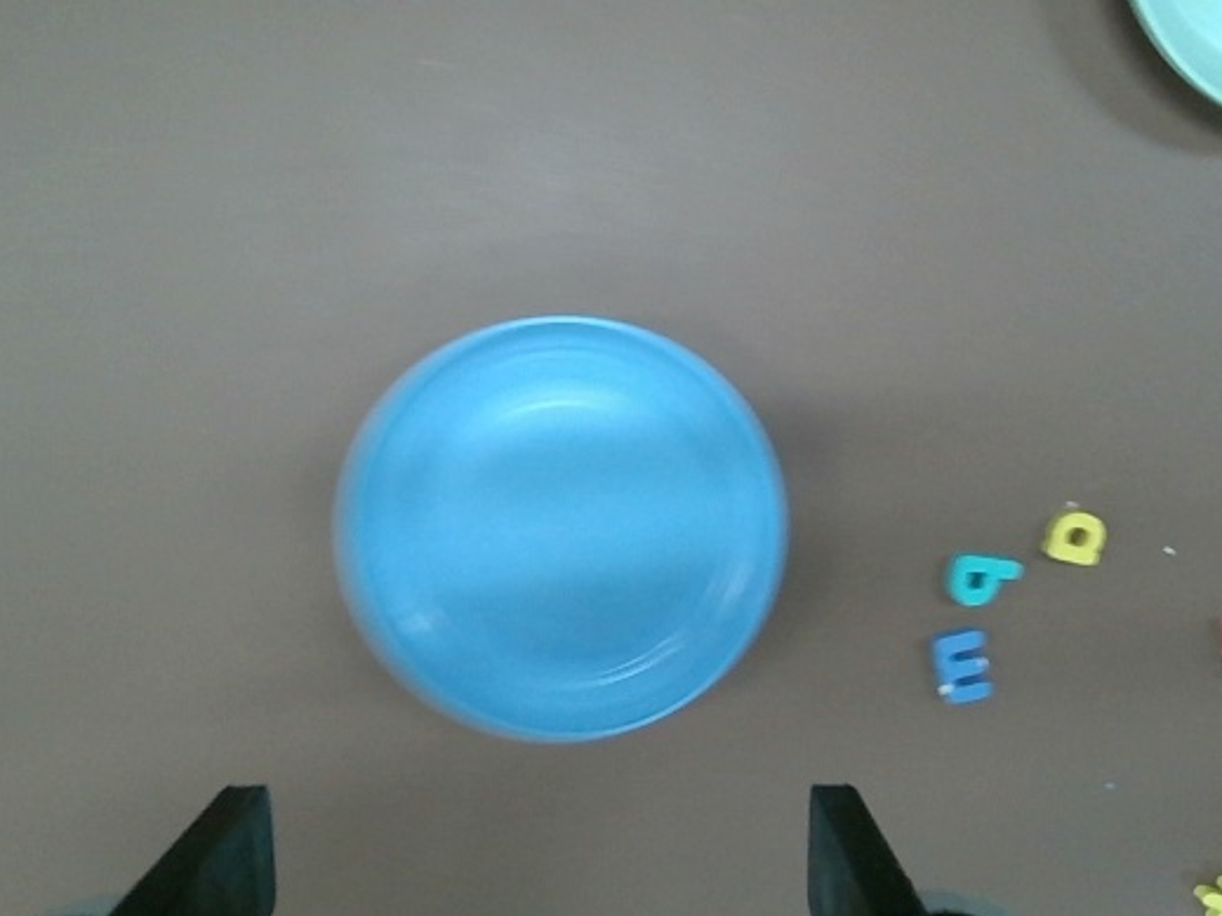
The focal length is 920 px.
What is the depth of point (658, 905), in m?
0.472
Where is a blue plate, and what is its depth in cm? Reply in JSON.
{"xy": [559, 521], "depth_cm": 42.6}
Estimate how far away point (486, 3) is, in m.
0.396
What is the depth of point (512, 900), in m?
0.469
